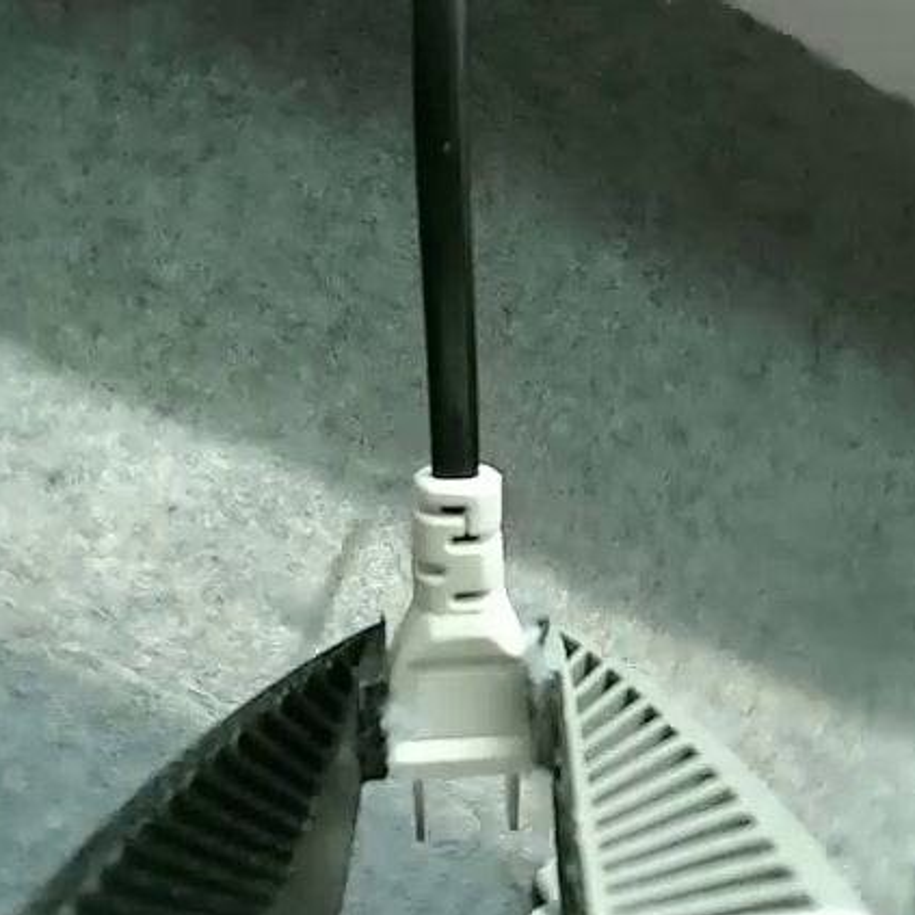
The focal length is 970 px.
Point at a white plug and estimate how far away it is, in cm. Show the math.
Location: (459, 643)
Edges: (390, 652), (531, 652)
Apparent span = 531 - 390 = 141 px
True span ≈ 1.7 cm
Depth = focal length * true span / apparent span = 970 * 1.7 / 141 = 11.7 cm
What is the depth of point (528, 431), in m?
0.322
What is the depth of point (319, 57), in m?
0.319
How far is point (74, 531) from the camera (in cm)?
27.7
